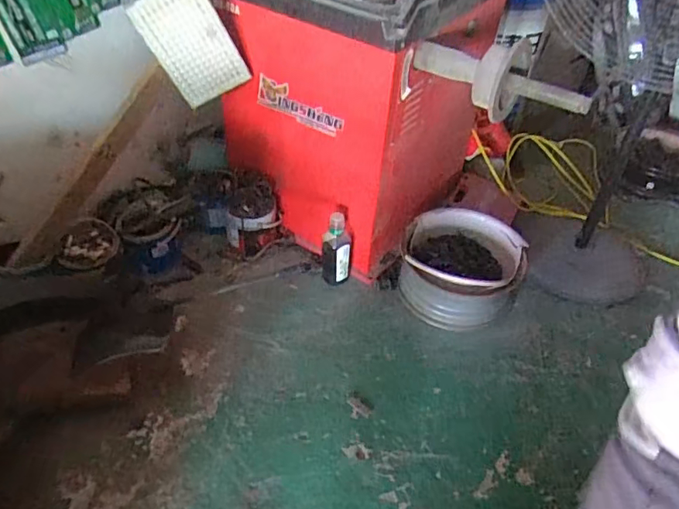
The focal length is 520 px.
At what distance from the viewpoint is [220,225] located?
1725 mm

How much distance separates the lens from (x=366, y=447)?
3.934ft

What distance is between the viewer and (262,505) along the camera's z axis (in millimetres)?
1105

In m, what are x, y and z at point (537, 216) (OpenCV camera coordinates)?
(0.677, -0.128, 1.780)

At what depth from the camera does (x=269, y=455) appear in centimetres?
118.8

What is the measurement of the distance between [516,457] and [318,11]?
43.86 inches

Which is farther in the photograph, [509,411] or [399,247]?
[399,247]

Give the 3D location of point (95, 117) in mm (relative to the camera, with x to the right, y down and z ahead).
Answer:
(-684, -383, 1453)

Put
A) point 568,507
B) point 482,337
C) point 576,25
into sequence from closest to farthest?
point 568,507, point 482,337, point 576,25

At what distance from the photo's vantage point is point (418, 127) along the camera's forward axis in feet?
4.506

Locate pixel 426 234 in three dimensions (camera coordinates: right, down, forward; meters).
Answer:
(0.272, -0.062, 1.619)

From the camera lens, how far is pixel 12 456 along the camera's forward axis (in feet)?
3.602

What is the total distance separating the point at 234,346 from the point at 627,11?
175.1cm

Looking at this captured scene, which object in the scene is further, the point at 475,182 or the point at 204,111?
the point at 475,182

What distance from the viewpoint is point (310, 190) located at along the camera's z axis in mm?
1514

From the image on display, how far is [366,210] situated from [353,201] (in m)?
0.048

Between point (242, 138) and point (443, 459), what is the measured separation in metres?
1.054

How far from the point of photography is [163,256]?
1.517 m

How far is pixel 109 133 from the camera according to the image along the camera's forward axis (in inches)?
55.84

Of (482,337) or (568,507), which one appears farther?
(482,337)

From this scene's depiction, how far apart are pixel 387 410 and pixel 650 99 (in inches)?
64.99

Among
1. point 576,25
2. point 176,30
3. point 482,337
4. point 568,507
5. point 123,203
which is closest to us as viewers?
point 568,507

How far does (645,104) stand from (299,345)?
165.2cm
